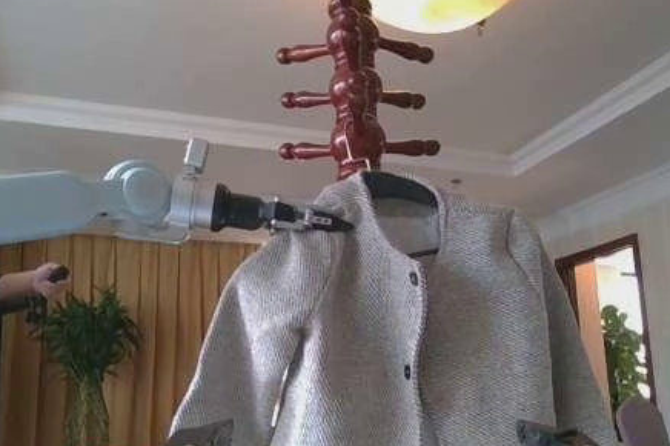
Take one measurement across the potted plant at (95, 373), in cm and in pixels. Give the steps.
Real size ≈ 100.4 cm
Edge pixels: (78, 298), (108, 429)
Size in pixels = √((108 − 78)² + (429 − 298)²) = 134 px
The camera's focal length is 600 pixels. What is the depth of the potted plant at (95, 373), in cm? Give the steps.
Distance = focal length × real size / size in pixels = 600 × 100.4 / 134 = 449.6 cm
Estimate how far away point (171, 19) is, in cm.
267.8
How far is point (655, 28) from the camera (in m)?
2.85
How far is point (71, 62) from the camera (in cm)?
299.3
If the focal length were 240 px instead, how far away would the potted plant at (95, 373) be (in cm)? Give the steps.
Distance = focal length × real size / size in pixels = 240 × 100.4 / 134 = 179.8 cm
